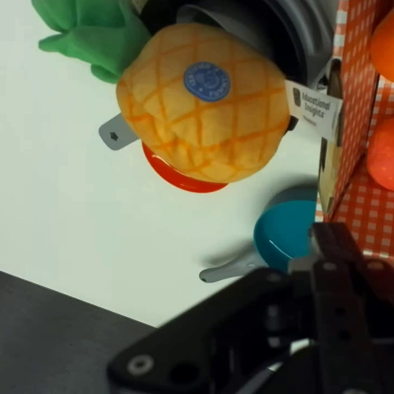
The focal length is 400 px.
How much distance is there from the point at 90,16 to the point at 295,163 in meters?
0.205

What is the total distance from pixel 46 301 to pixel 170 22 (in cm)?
118.1

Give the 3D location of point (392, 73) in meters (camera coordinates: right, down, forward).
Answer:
(0.117, -0.074, 0.229)

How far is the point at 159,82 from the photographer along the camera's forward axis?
20.4cm

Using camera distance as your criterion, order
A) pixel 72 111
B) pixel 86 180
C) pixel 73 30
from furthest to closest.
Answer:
pixel 86 180 → pixel 72 111 → pixel 73 30

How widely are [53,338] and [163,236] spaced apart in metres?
0.850

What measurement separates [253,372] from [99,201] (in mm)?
403

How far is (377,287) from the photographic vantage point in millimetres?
108

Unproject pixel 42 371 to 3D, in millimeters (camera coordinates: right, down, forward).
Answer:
(-396, 454, 1109)

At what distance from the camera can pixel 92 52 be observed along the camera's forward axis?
0.225 metres

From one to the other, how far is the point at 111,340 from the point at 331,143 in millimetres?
1105

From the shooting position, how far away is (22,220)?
1.908 feet

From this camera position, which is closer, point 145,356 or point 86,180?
point 145,356

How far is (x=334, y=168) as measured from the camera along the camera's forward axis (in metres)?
0.202

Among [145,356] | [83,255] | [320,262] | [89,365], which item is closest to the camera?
[145,356]

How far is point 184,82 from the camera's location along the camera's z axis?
7.82 inches

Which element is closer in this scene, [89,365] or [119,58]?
[119,58]

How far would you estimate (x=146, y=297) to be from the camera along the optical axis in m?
0.580

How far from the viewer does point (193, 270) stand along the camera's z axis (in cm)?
50.3

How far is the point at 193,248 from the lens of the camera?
1.565ft

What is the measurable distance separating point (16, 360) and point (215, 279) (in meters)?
0.898

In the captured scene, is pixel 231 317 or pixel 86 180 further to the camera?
pixel 86 180

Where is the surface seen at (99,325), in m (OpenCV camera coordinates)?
(-0.276, 0.371, 1.206)
